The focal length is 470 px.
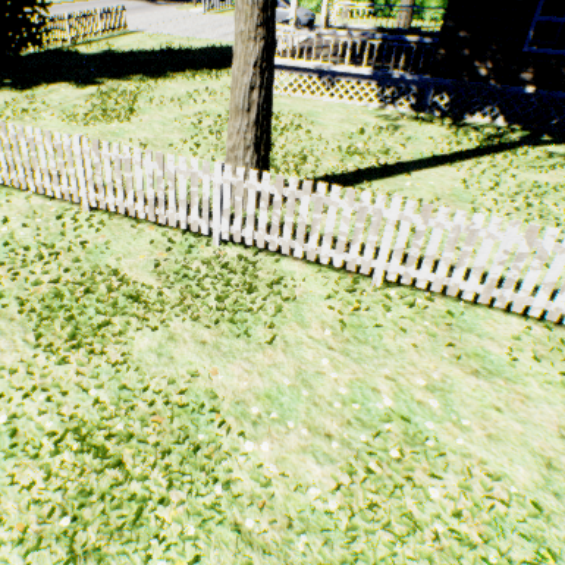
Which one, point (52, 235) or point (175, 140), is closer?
point (52, 235)

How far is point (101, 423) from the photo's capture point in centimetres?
453

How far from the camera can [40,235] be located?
279 inches

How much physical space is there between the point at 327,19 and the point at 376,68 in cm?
839

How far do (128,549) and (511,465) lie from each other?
3.52 m

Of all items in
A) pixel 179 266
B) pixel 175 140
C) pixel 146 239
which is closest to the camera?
pixel 179 266

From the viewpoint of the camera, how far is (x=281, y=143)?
11.4 meters

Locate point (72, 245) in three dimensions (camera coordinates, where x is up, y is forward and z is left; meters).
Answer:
(0.58, 6.97, 3.31)

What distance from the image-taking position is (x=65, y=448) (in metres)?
4.29

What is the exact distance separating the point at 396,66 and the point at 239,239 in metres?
11.0

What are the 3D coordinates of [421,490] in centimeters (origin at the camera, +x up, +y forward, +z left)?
(-181, 452, -119)

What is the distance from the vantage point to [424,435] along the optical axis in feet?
16.4

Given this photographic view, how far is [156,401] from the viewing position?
4861mm

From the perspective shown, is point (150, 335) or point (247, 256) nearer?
point (150, 335)

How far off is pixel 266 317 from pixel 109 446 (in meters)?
2.50

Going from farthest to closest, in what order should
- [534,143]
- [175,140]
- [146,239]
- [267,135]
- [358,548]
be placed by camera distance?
[534,143], [175,140], [267,135], [146,239], [358,548]

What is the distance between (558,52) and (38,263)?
13.5 m

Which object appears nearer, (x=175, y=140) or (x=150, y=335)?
(x=150, y=335)

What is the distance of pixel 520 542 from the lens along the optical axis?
4.30 m

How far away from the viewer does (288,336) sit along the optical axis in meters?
5.90

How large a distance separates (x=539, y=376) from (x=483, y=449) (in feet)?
4.73

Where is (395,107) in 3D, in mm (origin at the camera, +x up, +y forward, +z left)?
(5374, 14495, -3359)

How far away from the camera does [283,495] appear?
4.29 m
